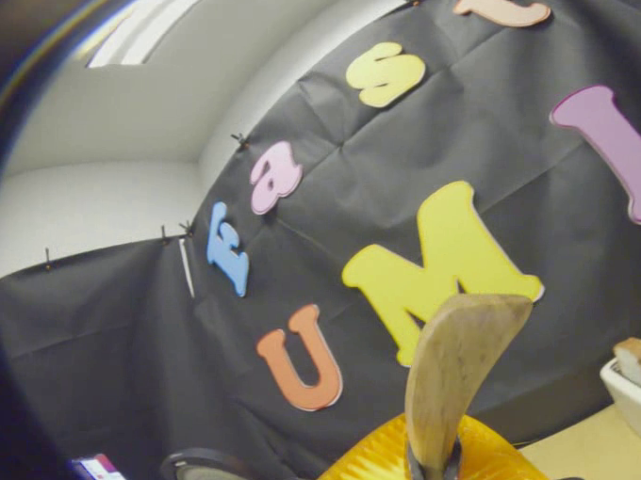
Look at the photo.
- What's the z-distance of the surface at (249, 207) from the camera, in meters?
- 1.023 meters, roughly.
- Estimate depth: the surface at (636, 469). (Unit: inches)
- It's about 5.5 inches away.
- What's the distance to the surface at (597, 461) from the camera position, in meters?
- About 0.232 meters from the camera.
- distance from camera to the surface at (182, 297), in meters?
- Roughly 1.177 meters.
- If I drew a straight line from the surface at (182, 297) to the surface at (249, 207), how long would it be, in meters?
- Around 0.521 meters, point to point.
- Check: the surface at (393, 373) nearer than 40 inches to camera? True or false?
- true
